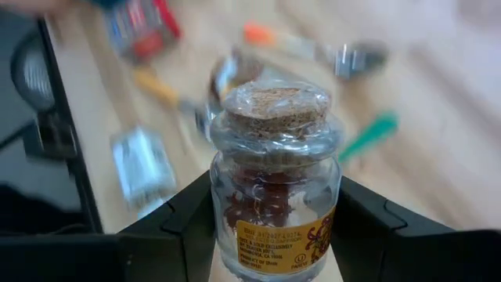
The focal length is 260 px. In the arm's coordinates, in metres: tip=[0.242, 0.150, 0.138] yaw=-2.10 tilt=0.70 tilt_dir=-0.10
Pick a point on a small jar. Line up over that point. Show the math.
Small jar: at (275, 131)
Where the gripper would land: (273, 182)
Gap right in the image ~ 0.013 m
Gap up in the image ~ 0.007 m
Image right, in the arm's axes = (cos(yaw), sin(yaw)) = (cos(-2.10), sin(-2.10)) = (-0.505, -0.863)
Image up, in the arm's axes = (-sin(yaw), cos(yaw)) = (0.863, -0.505)
Move = gap right * image right + gap up * image up = 0.013 * (-0.505, -0.863) + 0.007 * (0.863, -0.505) = (-0.001, -0.015) m
New position = tip + move = (0.242, 0.150) + (-0.001, -0.015) = (0.241, 0.135) m
Distance to move = sqrt((-0.001)**2 + (-0.015)**2) = 0.015 m
Lined up to begin with (within 0.02 m)? 0.015 < 0.02, so yes
